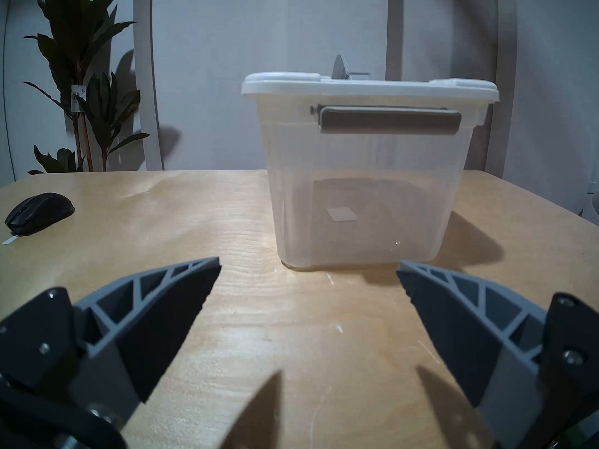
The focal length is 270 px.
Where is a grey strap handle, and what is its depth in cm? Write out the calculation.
Position in the image: (335, 119)
Edges: (389, 106), (389, 133)
Apparent size = 133 - 106 = 27 px
Physical size ≈ 1.8 cm
Distance = focal length * physical size / apparent size = 270 * 1.8 / 27 = 18.0 cm
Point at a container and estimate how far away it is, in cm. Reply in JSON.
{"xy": [365, 157], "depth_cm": 20.4}
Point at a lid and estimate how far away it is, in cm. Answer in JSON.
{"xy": [291, 83], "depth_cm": 17.9}
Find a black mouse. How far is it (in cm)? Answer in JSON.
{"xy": [43, 209], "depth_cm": 32.5}
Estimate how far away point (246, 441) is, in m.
0.111
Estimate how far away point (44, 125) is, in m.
1.466
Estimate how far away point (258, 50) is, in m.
1.465
